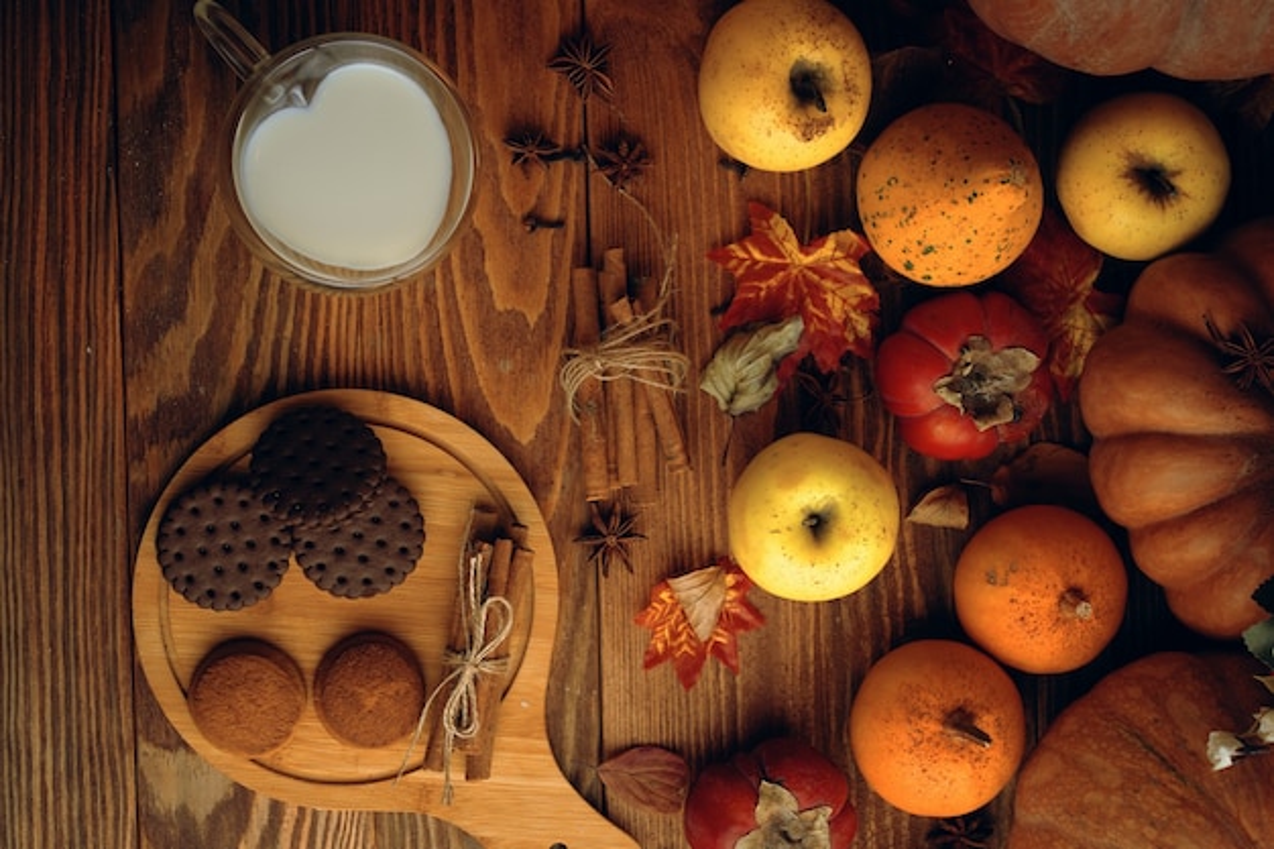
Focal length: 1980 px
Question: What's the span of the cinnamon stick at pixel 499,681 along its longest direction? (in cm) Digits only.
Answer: 9.7

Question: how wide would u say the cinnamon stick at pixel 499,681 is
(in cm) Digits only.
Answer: 1.0

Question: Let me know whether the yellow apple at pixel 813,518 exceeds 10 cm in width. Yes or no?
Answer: no

